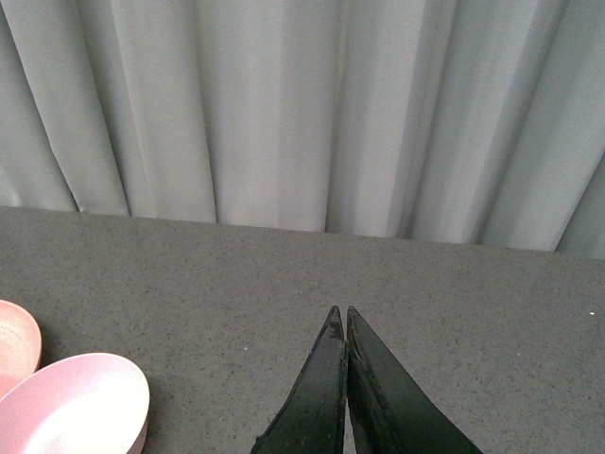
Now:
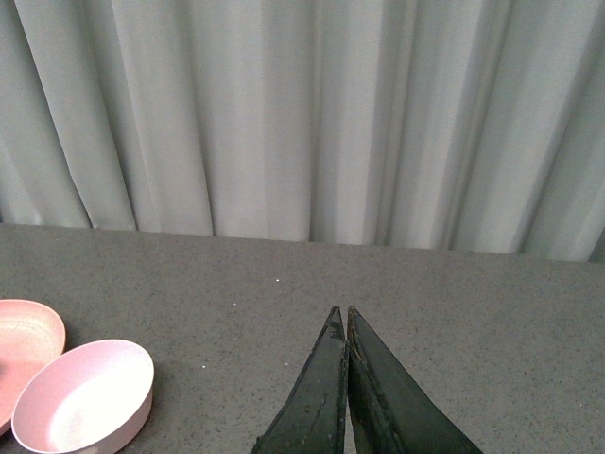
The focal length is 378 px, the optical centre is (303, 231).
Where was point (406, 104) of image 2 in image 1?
[444, 77]
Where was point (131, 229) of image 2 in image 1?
[123, 214]
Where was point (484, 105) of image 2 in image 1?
[535, 80]
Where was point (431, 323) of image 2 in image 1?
[472, 333]
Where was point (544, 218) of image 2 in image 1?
[590, 212]
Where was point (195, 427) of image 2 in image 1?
out of view
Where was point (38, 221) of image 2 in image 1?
[16, 202]
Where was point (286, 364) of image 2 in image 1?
hidden
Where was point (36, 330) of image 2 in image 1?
[7, 335]
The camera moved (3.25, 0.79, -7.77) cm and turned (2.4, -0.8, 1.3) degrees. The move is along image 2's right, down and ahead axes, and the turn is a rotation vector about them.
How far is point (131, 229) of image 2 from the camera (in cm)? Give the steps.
In image 1: (123, 214)
Lens distortion: small
Corrected for the turn = (123, 214) rotated by (-2.4, 0.8, -1.3) degrees = (129, 234)
Parallax in y = 234 − 229 = 5 px, too small to triangulate
Depth by eye ≈ 69.1 cm
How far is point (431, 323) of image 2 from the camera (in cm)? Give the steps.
In image 1: (472, 333)
Lens distortion: small
Corrected for the turn = (472, 333) rotated by (-2.4, 0.8, -1.3) degrees = (483, 347)
Parallax in x = 483 − 431 = 52 px
Pixels from centre = 483 − 303 = 180 px
Depth = (focal length × move right − pixels from centre × move ahead) ÷ parallax = (378 × 3.25 − 180 × (-7.77)) ÷ 52 = (1228.5 − (-1398.6)) ÷ 52 = 2627.1 ÷ 52 = 50.5 cm
